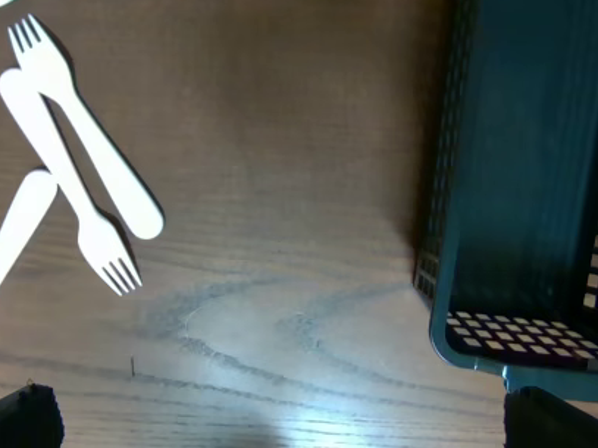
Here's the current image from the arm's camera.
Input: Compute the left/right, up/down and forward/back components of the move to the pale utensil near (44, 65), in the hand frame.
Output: 5.8 in left, 1.6 in up, 9.9 in forward.
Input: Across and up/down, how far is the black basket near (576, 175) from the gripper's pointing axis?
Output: 7.7 in right, 0.9 in down.
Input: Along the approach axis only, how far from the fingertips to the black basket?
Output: 8.8 in.
